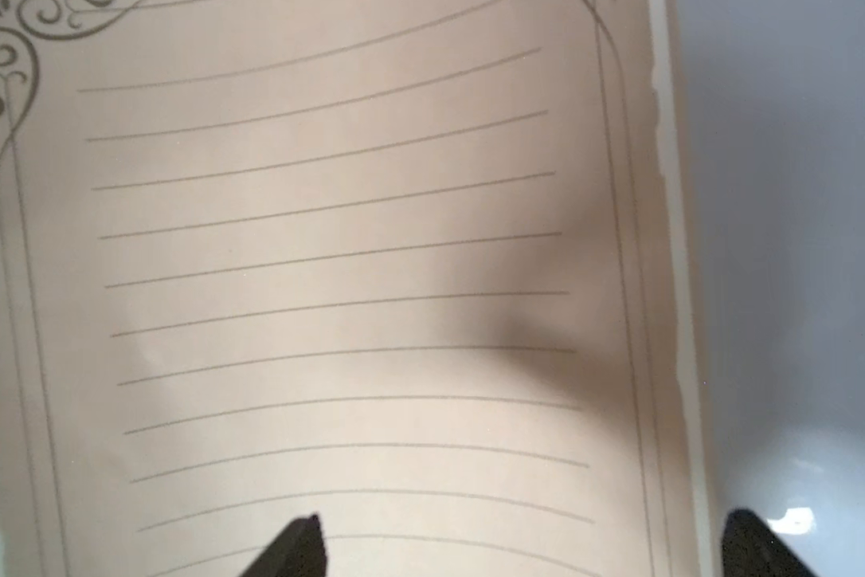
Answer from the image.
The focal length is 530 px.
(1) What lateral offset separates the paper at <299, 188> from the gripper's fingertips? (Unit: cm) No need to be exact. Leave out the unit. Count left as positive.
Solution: +5
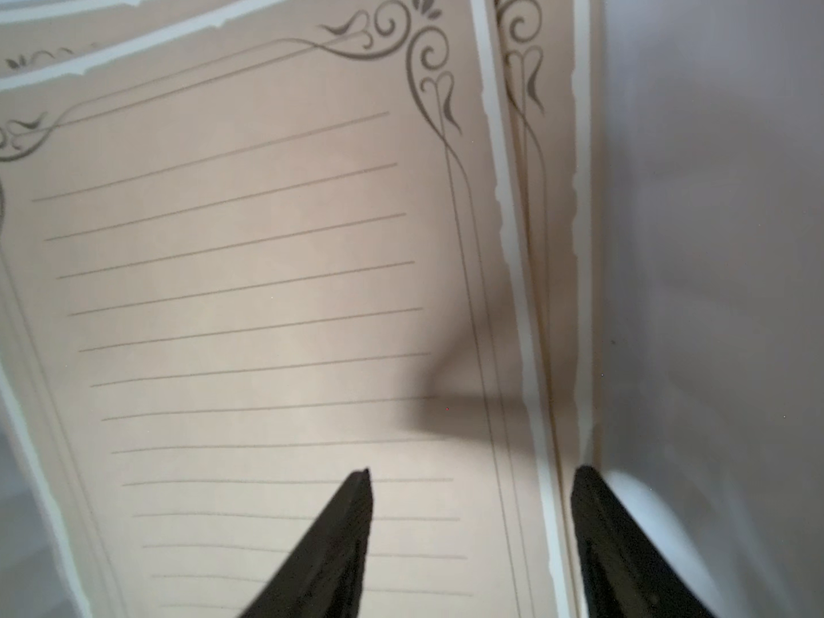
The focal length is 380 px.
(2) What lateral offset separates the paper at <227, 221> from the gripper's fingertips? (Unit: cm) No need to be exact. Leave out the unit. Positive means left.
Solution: +7
